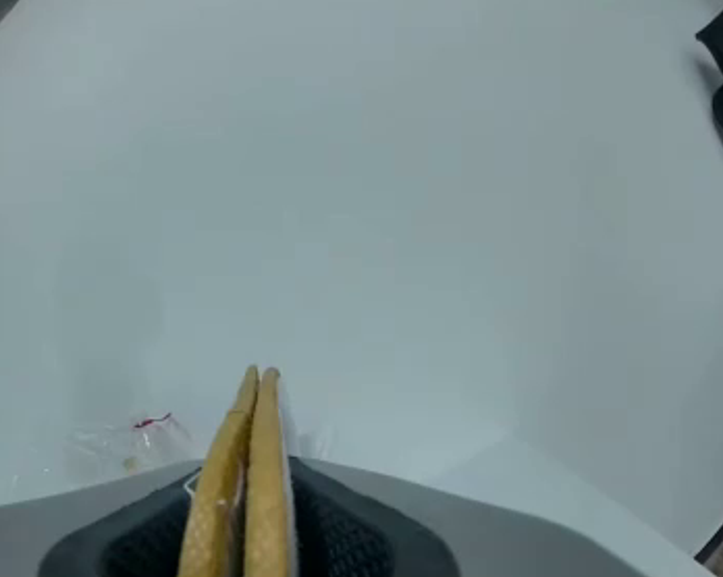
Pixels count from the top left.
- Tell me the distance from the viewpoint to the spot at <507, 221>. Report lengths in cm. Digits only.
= 49.2
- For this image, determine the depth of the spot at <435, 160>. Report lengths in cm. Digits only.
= 48.9
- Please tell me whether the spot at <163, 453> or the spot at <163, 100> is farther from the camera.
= spot at <163, 100>
